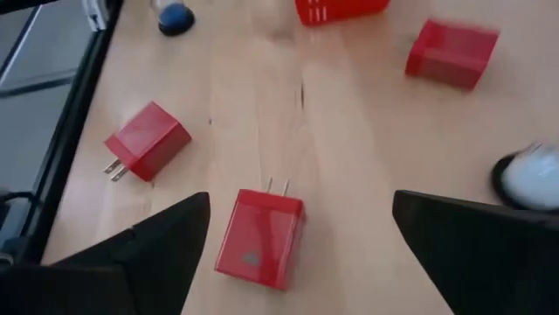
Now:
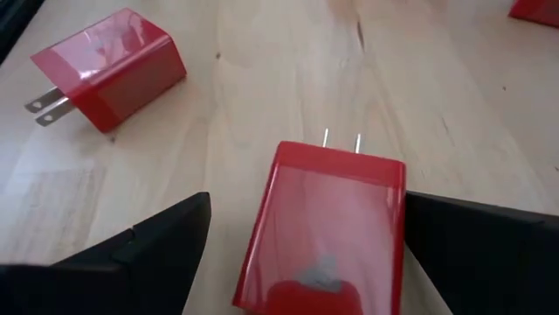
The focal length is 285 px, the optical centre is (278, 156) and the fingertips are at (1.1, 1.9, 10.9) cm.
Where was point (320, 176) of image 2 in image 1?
[259, 209]
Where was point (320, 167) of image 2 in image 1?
[260, 204]
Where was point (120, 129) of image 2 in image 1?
[156, 177]
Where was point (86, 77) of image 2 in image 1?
[134, 153]
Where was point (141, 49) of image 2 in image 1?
[162, 133]
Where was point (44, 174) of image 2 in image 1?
[119, 209]
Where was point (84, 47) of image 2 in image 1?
[131, 134]
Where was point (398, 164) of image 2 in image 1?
[297, 201]
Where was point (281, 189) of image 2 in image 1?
[238, 216]
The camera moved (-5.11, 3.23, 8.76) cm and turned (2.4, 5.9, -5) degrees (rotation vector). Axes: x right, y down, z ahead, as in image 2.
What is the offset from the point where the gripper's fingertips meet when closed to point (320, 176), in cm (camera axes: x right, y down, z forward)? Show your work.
Same point in image 1: (259, 209)
Lens distortion: small
Corrected for the turn = (259, 209) rotated by (-2.4, -5.9, 5) degrees = (224, 219)
Parallax in x = 224 − 320 = -96 px
Pixels from centre = 224 − 278 = -54 px
Depth = (focal length × move right − pixels from centre × move ahead) ÷ parallax = (285 × (-5.11) − (-54) × 8.76) ÷ (-96) = (-1456.35 − (-473.04)) ÷ (-96) = -983.31 ÷ (-96) = 10.2 cm
Right of the camera = (x − centre x) × depth ÷ focal length = (320 − 278) × 10.2 ÷ 285 = 1.5 cm
Down from the camera = (y − centre y) × depth ÷ focal length = (176 − 156) × 10.2 ÷ 285 = 0.7 cm
Offset = (right, down, depth) − fingertips = (1.5, 0.7, 10.2) − (1.1, 1.9, 10.9) = (0.4, -1.2, -0.7) cm
Is that point where the fingertips would close? maybe
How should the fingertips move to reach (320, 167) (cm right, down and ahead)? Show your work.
Same point in image 1: (260, 204)
Lens distortion: small
Corrected for the turn = (260, 204) rotated by (-2.4, -5.9, 5) degrees = (225, 214)
Parallax in x = 225 − 320 = -95 px
Pixels from centre = 225 − 278 = -53 px
Depth = (focal length × move right − pixels from centre × move ahead) ÷ parallax = (285 × (-5.11) − (-53) × 8.76) ÷ (-95) = (-1456.35 − (-464.28)) ÷ (-95) = -992.07 ÷ (-95) = 10.4 cm
Right of the camera = (x − centre x) × depth ÷ focal length = (320 − 278) × 10.4 ÷ 285 = 1.5 cm
Down from the camera = (y − centre y) × depth ÷ focal length = (167 − 156) × 10.4 ÷ 285 = 0.4 cm
Offset = (right, down, depth) − fingertips = (1.5, 0.4, 10.4) − (1.1, 1.9, 10.9) = (0.4, -1.5, -0.5) cm
Is that point where the fingertips would close? maybe
